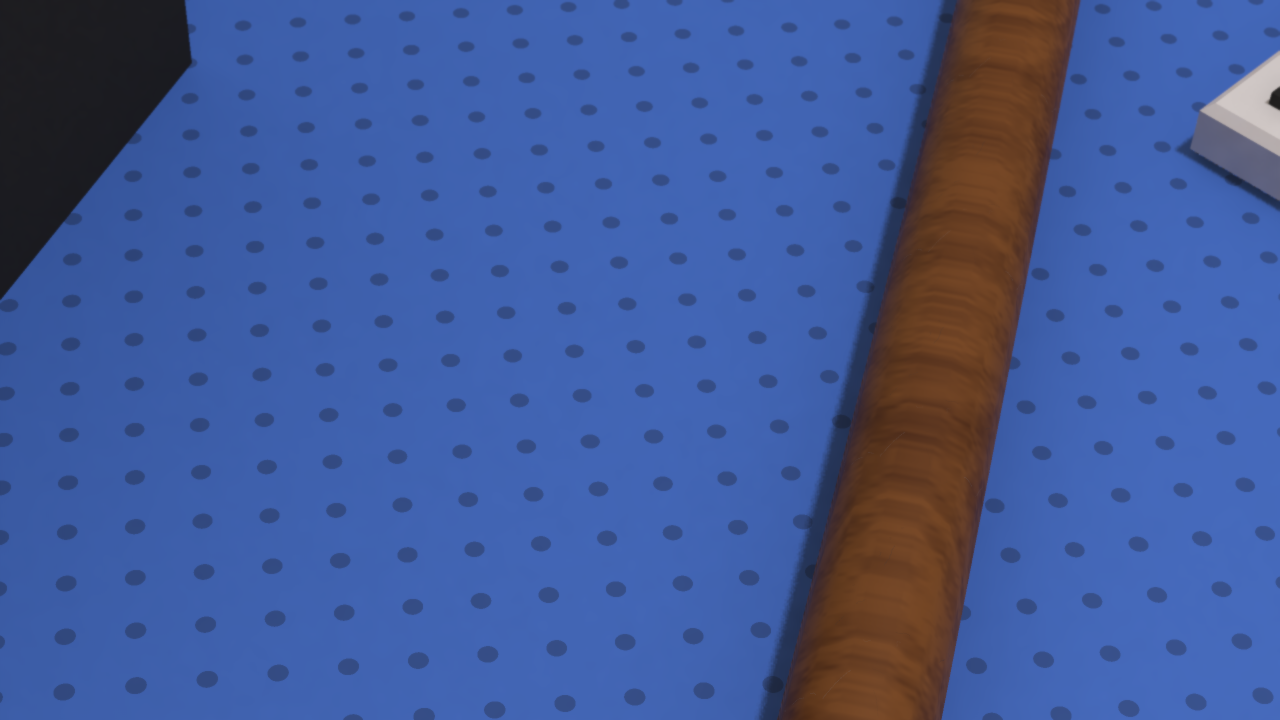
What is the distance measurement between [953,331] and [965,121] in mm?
59

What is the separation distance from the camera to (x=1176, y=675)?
0.429 m

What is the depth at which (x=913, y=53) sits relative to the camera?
1.783ft

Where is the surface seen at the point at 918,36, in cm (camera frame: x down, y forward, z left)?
(-6.9, 54.8, -5.9)

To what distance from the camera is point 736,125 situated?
52.5cm

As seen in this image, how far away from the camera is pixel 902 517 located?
0.417 meters

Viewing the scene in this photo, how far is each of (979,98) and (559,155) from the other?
0.085m

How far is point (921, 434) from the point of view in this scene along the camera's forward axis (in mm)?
430

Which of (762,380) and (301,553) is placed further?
(762,380)

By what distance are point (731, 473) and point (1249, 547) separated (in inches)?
3.60

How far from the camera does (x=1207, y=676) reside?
429 millimetres

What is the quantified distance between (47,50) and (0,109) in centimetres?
1.7

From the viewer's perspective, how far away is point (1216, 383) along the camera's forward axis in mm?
477

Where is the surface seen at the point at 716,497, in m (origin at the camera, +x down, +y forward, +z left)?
(0.024, 0.453, -0.013)

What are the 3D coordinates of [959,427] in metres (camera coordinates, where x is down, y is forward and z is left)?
(0.011, 0.434, -0.054)

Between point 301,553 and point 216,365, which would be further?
point 216,365

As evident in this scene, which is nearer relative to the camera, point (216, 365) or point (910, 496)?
point (910, 496)

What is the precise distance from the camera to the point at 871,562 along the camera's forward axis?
1.346 feet

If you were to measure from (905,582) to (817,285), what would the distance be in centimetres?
9.8

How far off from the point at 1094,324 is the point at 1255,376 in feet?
0.103

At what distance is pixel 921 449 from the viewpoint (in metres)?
0.428
